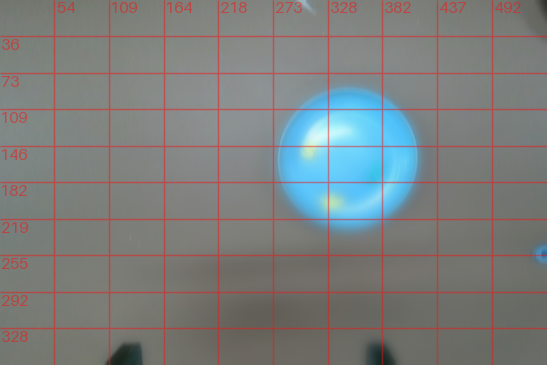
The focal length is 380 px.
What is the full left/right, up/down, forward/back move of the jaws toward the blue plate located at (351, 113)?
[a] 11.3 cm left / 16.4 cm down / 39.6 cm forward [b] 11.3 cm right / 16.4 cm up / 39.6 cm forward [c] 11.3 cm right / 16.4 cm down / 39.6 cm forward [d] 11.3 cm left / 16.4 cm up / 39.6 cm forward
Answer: b
